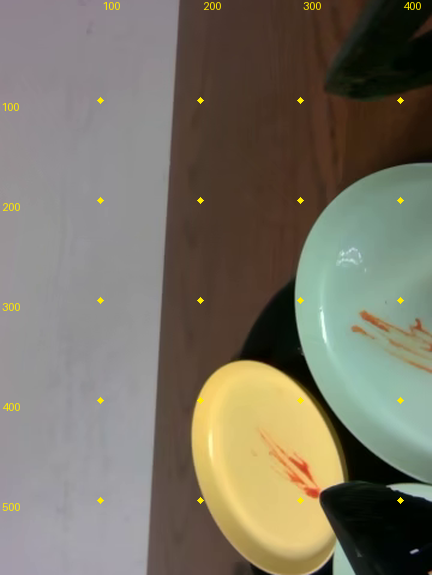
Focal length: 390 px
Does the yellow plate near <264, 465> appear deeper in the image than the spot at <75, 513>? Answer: no
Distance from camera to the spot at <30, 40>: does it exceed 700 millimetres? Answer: no
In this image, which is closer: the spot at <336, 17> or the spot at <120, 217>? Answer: the spot at <336, 17>
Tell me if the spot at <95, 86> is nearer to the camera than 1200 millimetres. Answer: yes
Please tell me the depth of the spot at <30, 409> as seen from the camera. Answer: 537 millimetres
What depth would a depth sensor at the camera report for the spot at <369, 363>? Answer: 281 millimetres
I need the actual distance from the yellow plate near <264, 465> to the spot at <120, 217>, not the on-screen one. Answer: 392 millimetres
